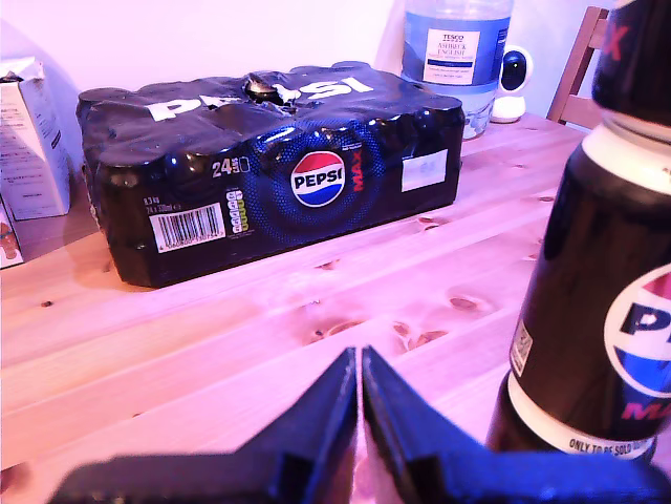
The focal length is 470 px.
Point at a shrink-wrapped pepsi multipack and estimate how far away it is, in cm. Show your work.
Pixel: (274, 173)
Opposite edges: (88, 193), (460, 152)
Span in pixels = √((460 − 88)² + (193 − 152)²) = 374 px
True span ≈ 38.4 cm
Distance = focal length × true span / span in pixels = 470 × 38.4 / 374 = 48.3 cm
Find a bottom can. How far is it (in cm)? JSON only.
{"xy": [602, 314], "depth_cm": 15.5}
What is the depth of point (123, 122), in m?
0.466
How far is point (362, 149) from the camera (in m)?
0.479
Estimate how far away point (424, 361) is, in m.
0.368
